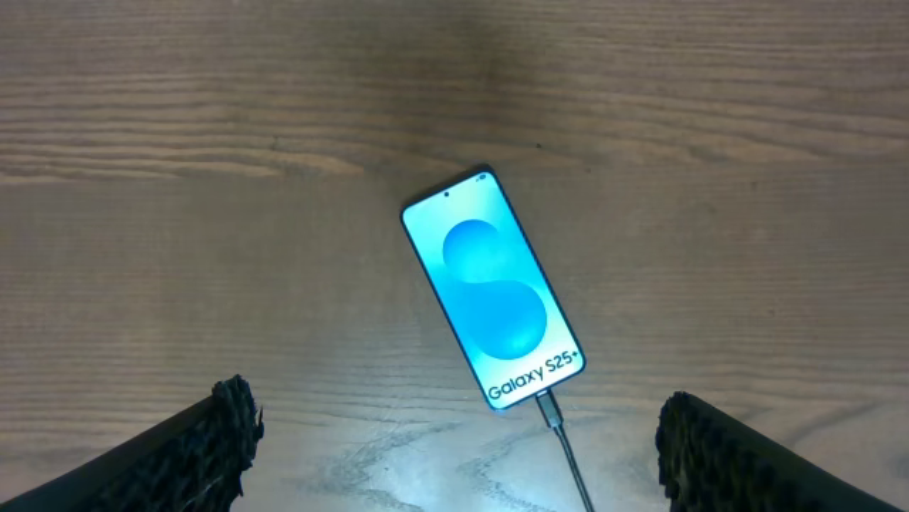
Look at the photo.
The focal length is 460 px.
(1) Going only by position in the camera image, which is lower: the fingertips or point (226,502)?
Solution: point (226,502)
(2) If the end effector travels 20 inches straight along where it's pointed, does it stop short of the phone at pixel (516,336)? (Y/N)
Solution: N
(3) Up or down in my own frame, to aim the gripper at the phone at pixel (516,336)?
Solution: down
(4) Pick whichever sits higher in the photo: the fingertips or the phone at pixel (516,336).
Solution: the phone at pixel (516,336)
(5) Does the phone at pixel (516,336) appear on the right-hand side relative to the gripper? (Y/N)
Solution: Y
